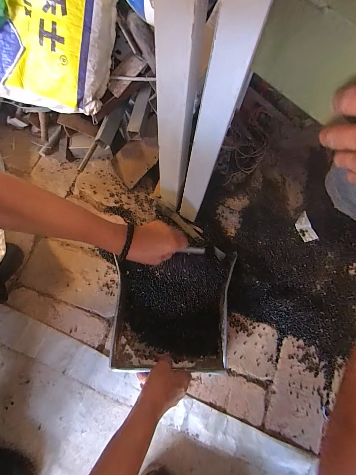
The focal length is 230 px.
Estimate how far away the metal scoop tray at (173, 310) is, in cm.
47.2
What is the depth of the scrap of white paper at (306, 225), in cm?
57.0
